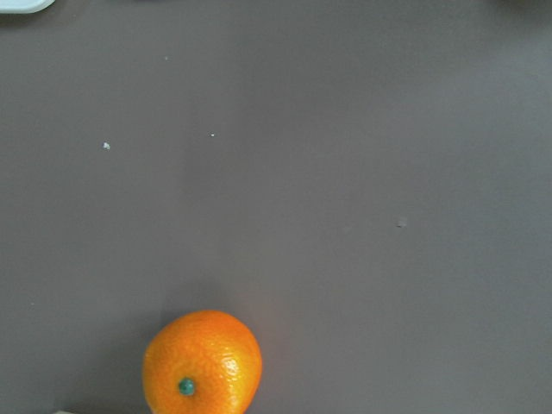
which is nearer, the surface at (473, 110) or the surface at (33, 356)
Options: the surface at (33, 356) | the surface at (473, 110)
the surface at (473, 110)
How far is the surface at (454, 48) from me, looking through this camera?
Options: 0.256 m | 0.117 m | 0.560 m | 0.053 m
0.256 m
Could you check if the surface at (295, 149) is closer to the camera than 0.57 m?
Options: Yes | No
Yes
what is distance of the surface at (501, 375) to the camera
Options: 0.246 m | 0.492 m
0.246 m
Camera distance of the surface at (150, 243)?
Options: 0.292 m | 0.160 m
0.292 m
